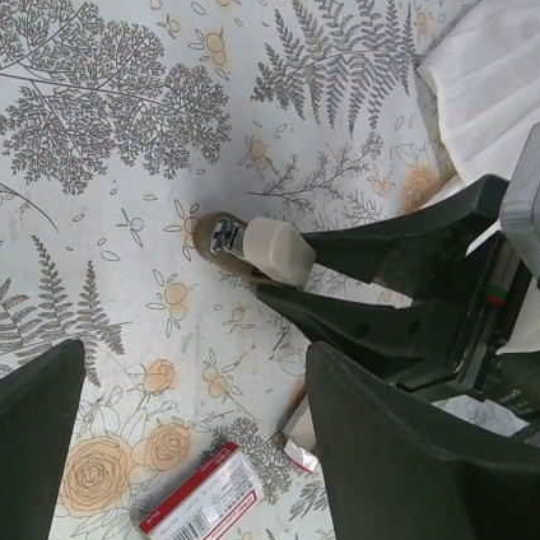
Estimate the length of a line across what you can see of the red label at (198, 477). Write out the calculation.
Real size ≈ 6.7 cm
Edges: (142, 530), (235, 443)
Size in pixels = sqrt((235 - 142)^2 + (530 - 443)^2) = 127 px
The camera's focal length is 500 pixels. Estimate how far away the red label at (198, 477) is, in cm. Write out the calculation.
Distance from the camera = focal length * real size / size in pixels = 500 * 6.7 / 127 = 26.4 cm
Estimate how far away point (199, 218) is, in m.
0.262
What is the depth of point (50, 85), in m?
0.215
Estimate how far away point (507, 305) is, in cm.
17.8
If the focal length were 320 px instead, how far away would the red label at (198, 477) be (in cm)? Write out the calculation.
Distance from the camera = focal length * real size / size in pixels = 320 * 6.7 / 127 = 16.9 cm
